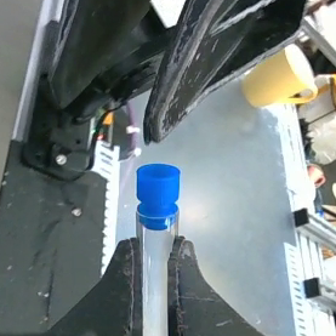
Point column 300, row 174 and the blue-capped tube @ column 158, row 197 differ in depth, and the closer of them is the blue-capped tube @ column 158, row 197.
Point column 112, row 88 sits 435 mm from the camera.
Measured from the camera, point column 326, row 183 sits behind point column 35, row 262 by 2900 mm.
Measured point to point, point column 300, row 174 and the blue-capped tube @ column 158, row 197 are 805 mm apart.
Measured from the camera, point column 54, row 1 is 580 mm away.
The range from the camera to point column 102, row 231 is 477 mm.
